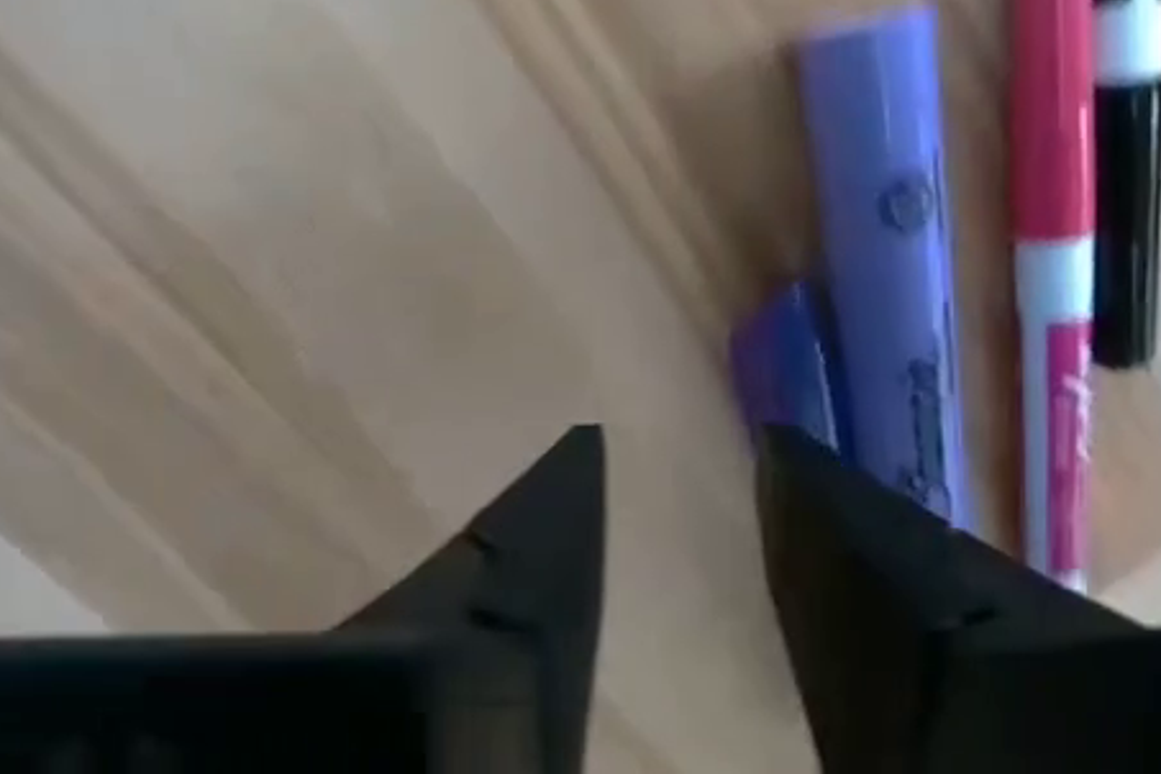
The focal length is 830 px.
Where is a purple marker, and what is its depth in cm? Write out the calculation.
Position in the image: (870, 83)
Opposite edges: (830, 275), (948, 267)
Apparent size = √((948 - 830)² + (275 - 267)²) = 118 px
Actual size ≈ 1.7 cm
Distance = focal length · actual size / apparent size = 830 · 1.7 / 118 = 12.0 cm
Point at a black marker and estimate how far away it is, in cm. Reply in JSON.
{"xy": [1121, 26], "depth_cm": 12.0}
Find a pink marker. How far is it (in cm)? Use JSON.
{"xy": [1052, 85], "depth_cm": 12.2}
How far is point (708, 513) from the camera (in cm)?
14.2
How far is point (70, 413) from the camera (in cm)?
12.1
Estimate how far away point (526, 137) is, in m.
0.120
